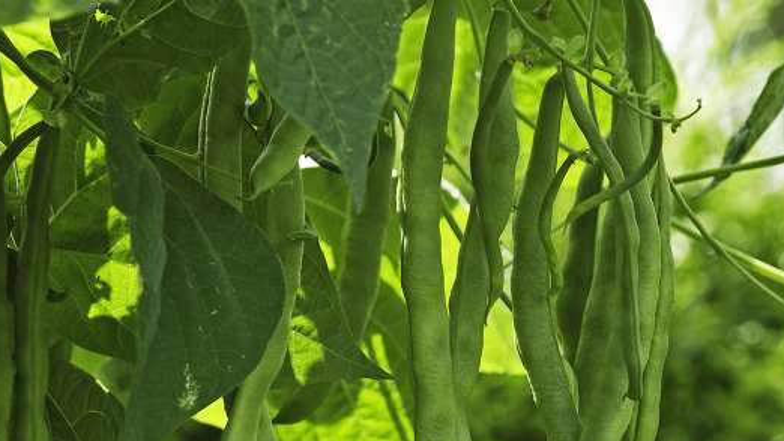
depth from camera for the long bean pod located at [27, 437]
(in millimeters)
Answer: approximately 658 mm
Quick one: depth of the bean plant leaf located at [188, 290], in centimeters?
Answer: approximately 60.7 cm
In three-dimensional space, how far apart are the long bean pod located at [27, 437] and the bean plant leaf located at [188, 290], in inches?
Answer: approximately 3.1 in
